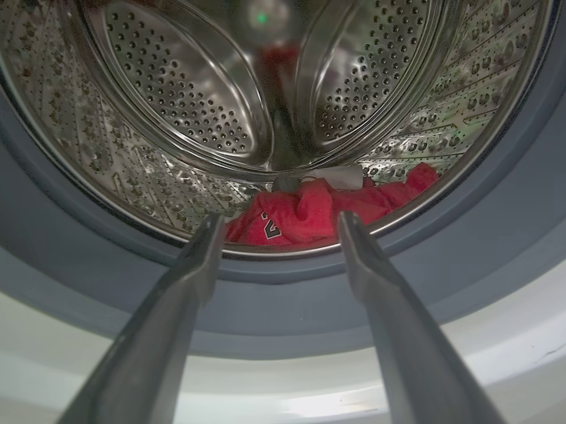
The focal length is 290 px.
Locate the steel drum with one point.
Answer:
(177, 95)

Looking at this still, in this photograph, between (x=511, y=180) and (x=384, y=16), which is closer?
(x=511, y=180)

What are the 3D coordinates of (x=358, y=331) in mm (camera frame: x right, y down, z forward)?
(49, 78, 188)

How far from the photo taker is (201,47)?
16.95 inches

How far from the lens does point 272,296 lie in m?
0.22

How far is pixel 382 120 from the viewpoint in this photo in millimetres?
496

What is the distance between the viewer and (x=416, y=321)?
62 millimetres

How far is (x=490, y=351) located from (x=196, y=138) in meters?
0.50

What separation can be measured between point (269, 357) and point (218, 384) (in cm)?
7.1

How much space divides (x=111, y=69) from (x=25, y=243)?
397 millimetres

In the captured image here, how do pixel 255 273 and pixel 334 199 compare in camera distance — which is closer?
pixel 255 273

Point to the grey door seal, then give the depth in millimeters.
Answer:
(289, 307), 211 millimeters

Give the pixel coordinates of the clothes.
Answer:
(307, 212)

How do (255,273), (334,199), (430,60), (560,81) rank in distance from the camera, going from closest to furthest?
1. (560,81)
2. (255,273)
3. (334,199)
4. (430,60)

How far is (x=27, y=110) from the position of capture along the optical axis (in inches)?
6.75

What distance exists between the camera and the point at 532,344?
20.1 centimetres

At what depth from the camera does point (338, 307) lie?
202mm

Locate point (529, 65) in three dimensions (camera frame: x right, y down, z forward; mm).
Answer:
(141, -83, 153)

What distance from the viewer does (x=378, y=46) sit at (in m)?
0.45

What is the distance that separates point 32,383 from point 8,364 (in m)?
0.02
